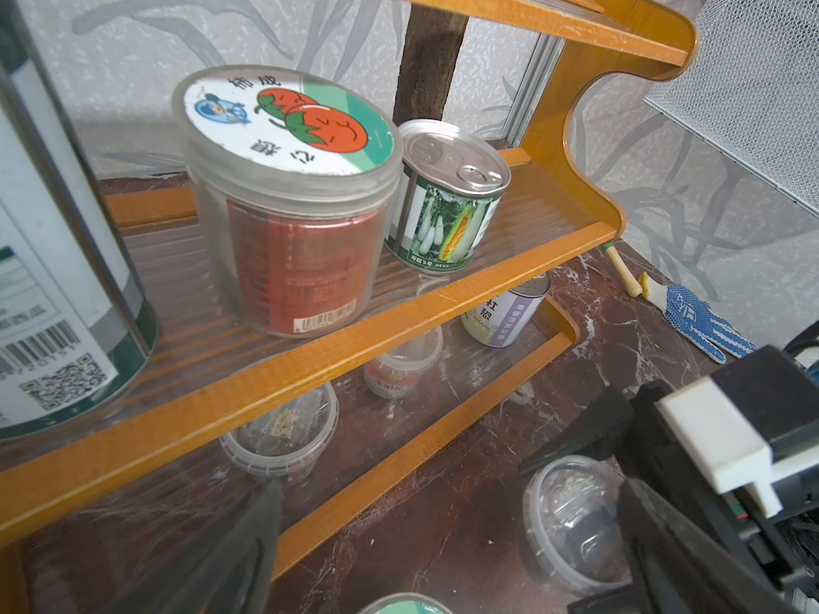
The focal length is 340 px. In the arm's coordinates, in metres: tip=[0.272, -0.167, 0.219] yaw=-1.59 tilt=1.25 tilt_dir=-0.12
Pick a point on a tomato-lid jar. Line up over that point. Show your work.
Tomato-lid jar: at (286, 201)
Where the gripper would land: (358, 594)
Offset right in the image ~ -0.064 m
Offset up in the image ~ 0.077 m
Image right, in the arm's axes = (cos(yaw), sin(yaw)) = (cos(-1.59), sin(-1.59)) = (-0.019, -1.000)
Image up, in the arm's axes = (-sin(yaw), cos(yaw)) = (1.000, -0.019)
Move = offset right * image right + offset up * image up = -0.064 * (-0.019, -1.000) + 0.077 * (1.000, -0.019) = (0.078, 0.063) m
Goal = tip + move = (0.272, -0.167) + (0.078, 0.063) = (0.350, -0.104) m
Length of the move = sqrt(0.078**2 + 0.063**2) = 0.100 m
Already lined up (within 0.02 m)? 0.100 >= 0.02, so no
